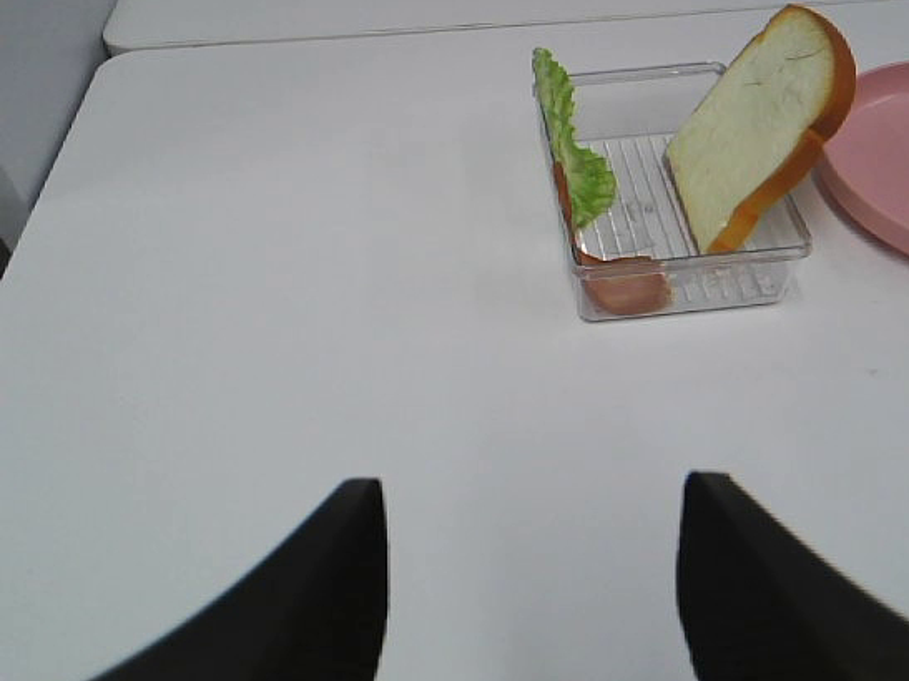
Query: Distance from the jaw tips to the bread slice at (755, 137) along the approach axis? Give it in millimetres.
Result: 383 mm
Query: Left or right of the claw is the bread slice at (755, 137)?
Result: right
